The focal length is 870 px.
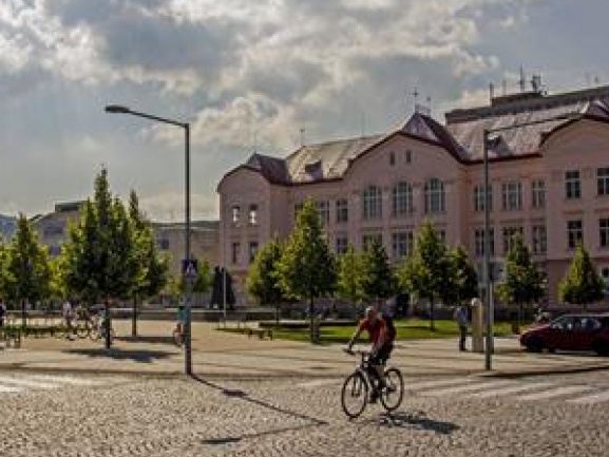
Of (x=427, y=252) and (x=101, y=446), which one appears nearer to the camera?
(x=101, y=446)

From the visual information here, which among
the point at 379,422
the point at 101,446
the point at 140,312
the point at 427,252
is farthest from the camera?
the point at 140,312

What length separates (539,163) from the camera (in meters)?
69.3

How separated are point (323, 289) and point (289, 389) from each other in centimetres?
2466

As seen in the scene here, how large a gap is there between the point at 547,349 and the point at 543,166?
1483 inches

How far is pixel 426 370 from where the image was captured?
24059mm

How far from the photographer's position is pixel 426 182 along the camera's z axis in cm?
7343

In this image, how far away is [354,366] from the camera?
25.2 m

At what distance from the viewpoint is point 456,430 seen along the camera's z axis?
1317cm

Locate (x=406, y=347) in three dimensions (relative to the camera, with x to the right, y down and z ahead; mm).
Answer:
(3956, 4647, 34698)

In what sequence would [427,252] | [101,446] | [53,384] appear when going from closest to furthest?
[101,446]
[53,384]
[427,252]

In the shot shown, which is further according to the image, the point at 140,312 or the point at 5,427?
the point at 140,312

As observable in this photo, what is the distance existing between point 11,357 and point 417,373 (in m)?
12.2

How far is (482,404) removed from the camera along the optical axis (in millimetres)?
16392

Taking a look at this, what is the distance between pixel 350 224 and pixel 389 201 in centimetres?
460

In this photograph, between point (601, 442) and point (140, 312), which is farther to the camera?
point (140, 312)

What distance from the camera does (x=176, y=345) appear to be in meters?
33.4

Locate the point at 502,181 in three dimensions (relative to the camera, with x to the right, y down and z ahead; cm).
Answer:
(1584, -386, 7136)

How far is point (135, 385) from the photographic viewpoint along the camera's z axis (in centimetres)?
1909

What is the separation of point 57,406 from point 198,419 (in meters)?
2.93

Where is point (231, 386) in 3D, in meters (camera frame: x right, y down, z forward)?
(-1.61, 3.48, 19.17)

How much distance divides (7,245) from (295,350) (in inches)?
908

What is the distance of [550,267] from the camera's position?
67.6 meters
